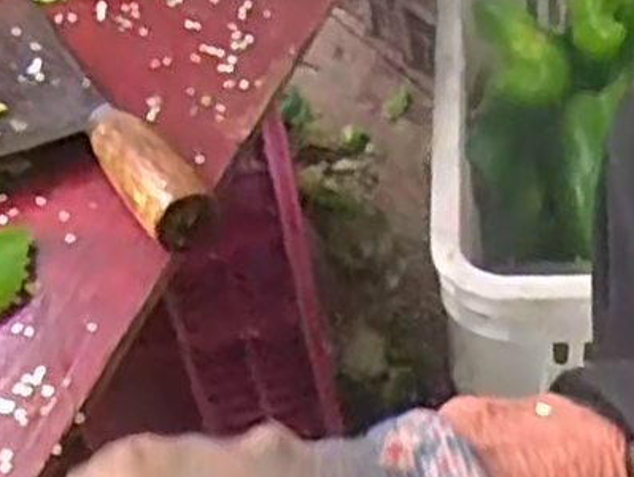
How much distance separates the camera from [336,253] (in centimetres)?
93.7

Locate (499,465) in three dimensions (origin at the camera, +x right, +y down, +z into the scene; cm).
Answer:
(4.2, 5.1, 25.3)

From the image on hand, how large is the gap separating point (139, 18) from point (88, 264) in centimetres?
18.6

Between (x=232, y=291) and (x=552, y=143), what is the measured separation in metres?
0.227

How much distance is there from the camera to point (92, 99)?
22.05 inches

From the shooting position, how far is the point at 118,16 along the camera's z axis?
62.8 cm

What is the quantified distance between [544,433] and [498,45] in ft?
1.503

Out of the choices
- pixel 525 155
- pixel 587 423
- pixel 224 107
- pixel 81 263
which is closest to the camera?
pixel 587 423

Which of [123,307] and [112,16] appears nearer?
[123,307]

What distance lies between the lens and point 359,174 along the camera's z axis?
1017mm

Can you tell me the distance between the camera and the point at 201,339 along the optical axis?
0.632m

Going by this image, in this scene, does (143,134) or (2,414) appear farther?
(143,134)

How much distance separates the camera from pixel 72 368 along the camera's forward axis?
0.457 meters

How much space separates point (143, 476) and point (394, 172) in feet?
2.606

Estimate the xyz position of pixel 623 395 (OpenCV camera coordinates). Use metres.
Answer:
(0.073, 0.037, 0.264)

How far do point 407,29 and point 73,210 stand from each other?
1.988 feet

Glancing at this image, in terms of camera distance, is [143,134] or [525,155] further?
[525,155]

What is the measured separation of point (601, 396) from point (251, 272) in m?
0.345

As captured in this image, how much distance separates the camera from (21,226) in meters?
0.510

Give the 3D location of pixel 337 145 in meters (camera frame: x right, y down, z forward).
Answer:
(0.019, -0.087, 1.045)

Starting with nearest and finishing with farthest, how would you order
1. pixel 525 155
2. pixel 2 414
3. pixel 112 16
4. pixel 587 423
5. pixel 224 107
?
pixel 587 423, pixel 2 414, pixel 224 107, pixel 112 16, pixel 525 155

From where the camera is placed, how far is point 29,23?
0.621m

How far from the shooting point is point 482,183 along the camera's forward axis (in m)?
0.727
